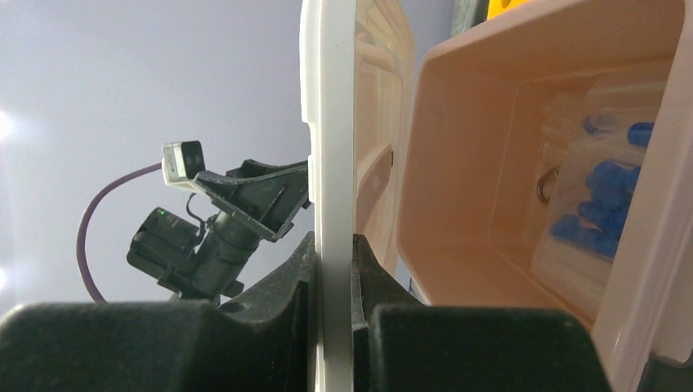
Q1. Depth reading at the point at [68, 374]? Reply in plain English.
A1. That's 29 mm.

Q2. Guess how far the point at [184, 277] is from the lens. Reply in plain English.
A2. Close to 394 mm.

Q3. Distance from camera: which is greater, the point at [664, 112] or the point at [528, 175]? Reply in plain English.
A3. The point at [528, 175] is the more distant one.

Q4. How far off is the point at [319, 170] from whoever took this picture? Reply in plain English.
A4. Close to 100 mm.

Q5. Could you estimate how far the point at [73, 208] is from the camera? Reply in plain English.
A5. 702 mm, roughly.

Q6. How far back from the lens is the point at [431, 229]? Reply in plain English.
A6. The camera is 394 mm from the point at [431, 229].

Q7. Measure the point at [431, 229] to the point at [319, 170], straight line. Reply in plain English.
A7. Close to 313 mm.

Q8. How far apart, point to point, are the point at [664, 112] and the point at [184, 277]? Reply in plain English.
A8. Roughly 420 mm in a straight line.

